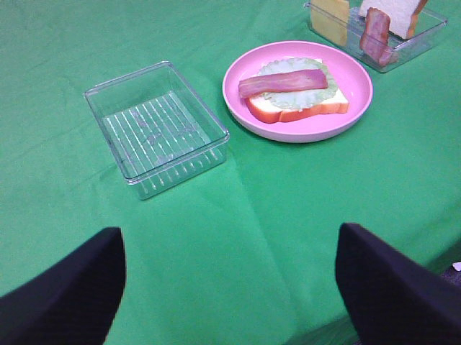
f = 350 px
Estimate the distance from the camera to the open-faced sandwich located at (x=293, y=89).
50.5 centimeters, roughly.

Wider than 20 centimeters? I mean the open-faced sandwich located at (x=293, y=89).
No

